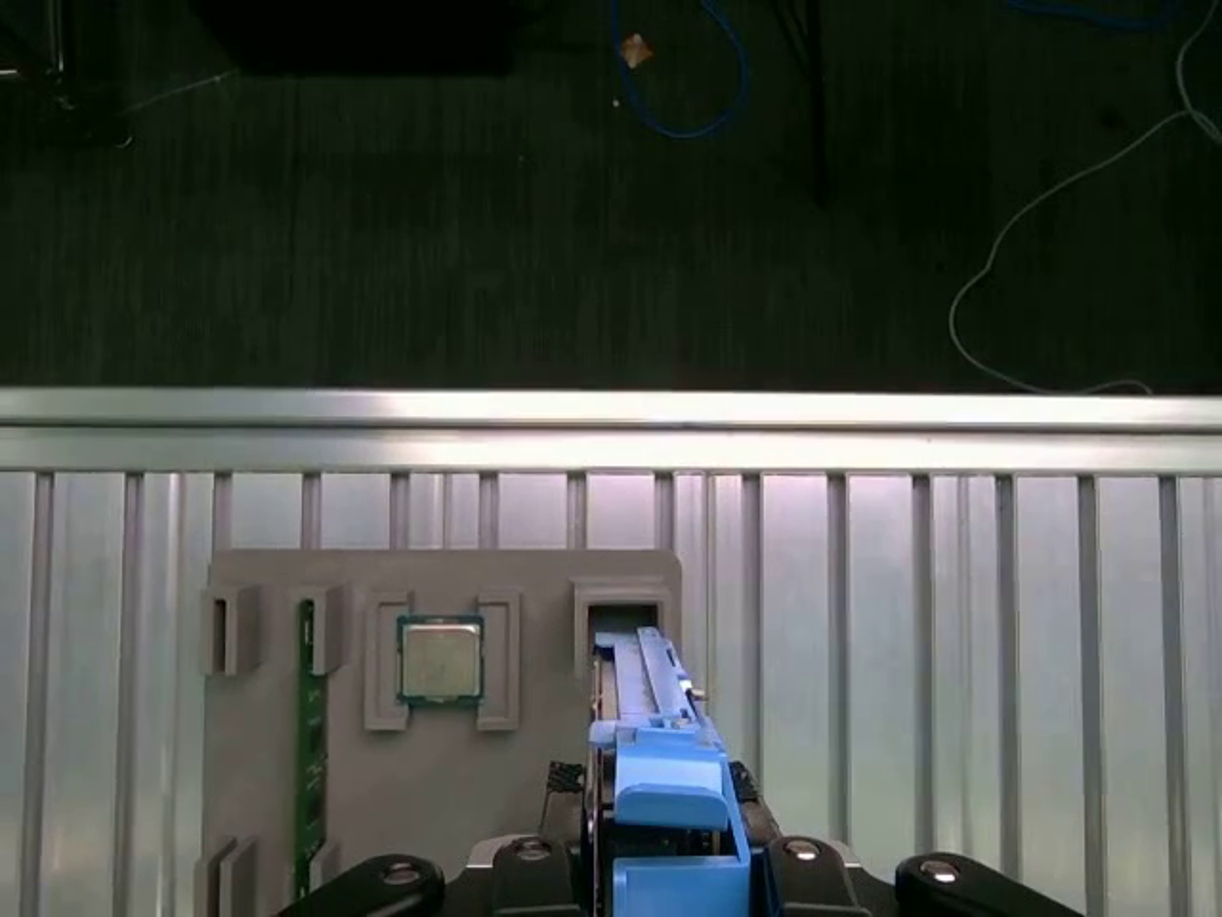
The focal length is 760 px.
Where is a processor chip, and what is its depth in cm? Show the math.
Position in the image: (440, 648)
Edges: (440, 618), (440, 703)
Apparent size = 703 − 618 = 85 px
Physical size ≈ 3.6 cm
Depth = focal length × physical size / apparent size = 760 × 3.6 / 85 = 32.2 cm
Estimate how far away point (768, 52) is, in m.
1.19
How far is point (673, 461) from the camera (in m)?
0.34
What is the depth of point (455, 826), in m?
0.32
